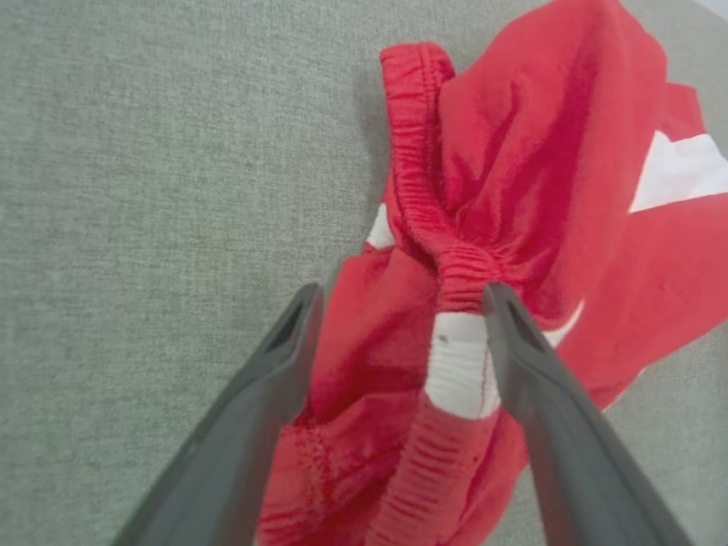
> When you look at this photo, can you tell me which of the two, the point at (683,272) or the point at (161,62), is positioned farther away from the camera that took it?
the point at (683,272)
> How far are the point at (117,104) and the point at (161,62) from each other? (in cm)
about 2.2 centimetres
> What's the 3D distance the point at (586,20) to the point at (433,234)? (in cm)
about 9.3 centimetres
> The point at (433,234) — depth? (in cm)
about 14.0 centimetres
